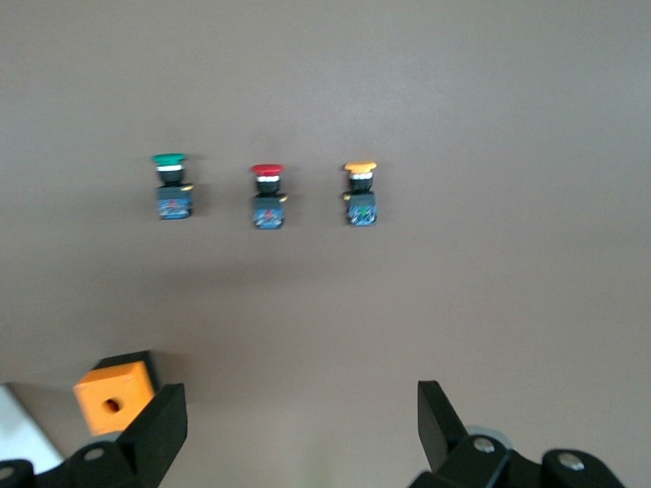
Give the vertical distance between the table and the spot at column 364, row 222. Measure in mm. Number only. 24
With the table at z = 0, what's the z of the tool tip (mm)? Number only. 369
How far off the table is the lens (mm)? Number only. 513
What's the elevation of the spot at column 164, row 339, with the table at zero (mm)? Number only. 0
